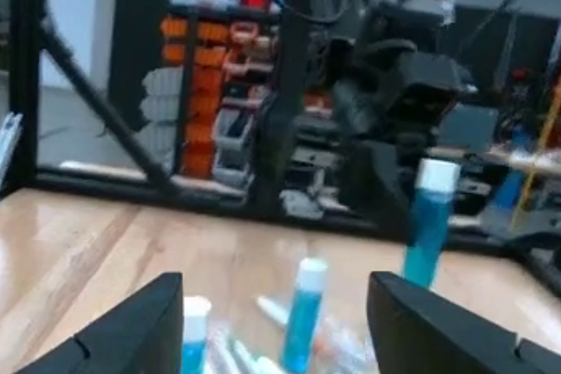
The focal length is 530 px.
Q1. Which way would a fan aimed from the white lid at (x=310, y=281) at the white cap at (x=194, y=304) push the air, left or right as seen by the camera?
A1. left

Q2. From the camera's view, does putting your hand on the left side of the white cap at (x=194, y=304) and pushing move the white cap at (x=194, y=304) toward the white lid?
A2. yes

